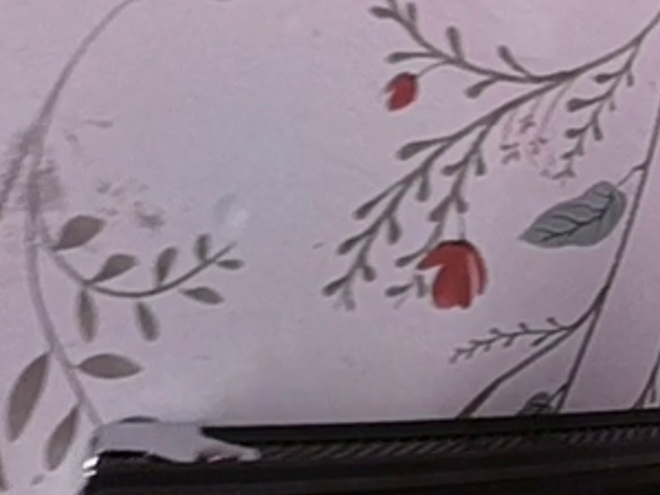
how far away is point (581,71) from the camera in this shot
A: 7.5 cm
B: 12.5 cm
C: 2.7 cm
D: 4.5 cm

B

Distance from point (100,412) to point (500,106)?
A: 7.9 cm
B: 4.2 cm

A

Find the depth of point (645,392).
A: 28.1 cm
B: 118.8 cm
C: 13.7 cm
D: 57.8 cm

C

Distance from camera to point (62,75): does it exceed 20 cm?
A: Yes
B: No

B

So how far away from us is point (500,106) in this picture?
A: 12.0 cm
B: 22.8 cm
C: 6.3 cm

A

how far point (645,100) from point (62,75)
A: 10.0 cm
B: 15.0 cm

A

